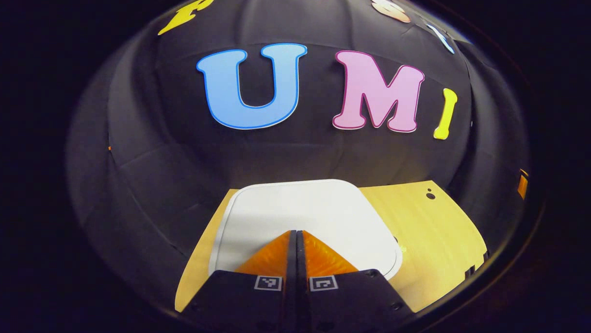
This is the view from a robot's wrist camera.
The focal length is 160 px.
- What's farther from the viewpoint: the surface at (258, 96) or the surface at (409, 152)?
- The surface at (409, 152) is further.
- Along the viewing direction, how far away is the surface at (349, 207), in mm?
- I'd say 213 millimeters.
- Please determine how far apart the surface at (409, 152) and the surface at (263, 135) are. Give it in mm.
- Just about 619 millimeters.
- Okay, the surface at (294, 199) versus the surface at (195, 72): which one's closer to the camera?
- The nearer one is the surface at (294, 199).
